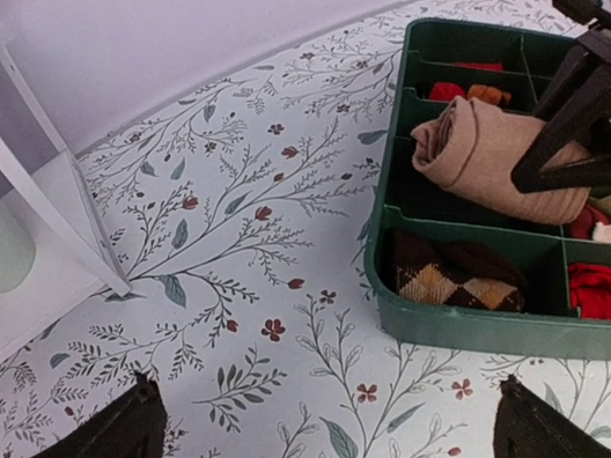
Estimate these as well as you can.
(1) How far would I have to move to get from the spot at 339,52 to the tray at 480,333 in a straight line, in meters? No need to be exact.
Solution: 0.40 meters
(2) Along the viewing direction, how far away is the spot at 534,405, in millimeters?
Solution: 74 millimeters
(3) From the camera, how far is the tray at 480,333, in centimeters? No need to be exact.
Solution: 20 centimeters
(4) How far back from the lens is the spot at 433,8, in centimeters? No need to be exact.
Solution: 53 centimeters
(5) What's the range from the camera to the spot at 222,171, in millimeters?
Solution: 374 millimeters
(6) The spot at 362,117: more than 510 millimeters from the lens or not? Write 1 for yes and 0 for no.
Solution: 0
